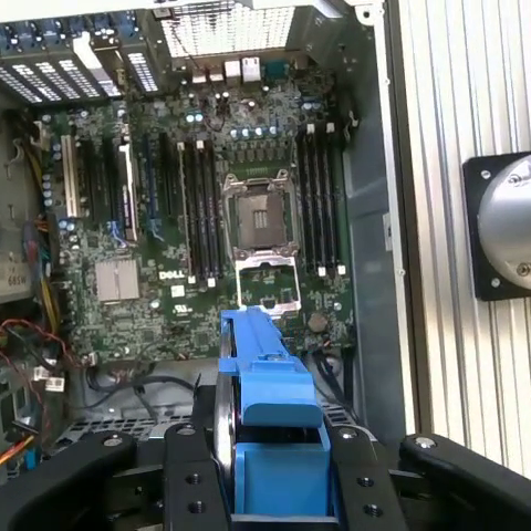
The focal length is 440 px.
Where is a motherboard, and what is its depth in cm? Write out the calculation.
Pixel: (198, 231)
Endpoints: (55, 223), (344, 203)
Apparent size = √((344 - 55)² + (223 - 203)²) = 290 px
Actual size ≈ 30.9 cm
Depth = focal length × actual size / apparent size = 440 × 30.9 / 290 = 46.9 cm
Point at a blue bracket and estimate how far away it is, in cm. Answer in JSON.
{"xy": [270, 420], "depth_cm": 10.4}
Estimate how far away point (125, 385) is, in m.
0.485
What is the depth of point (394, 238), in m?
0.323
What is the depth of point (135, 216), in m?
0.404
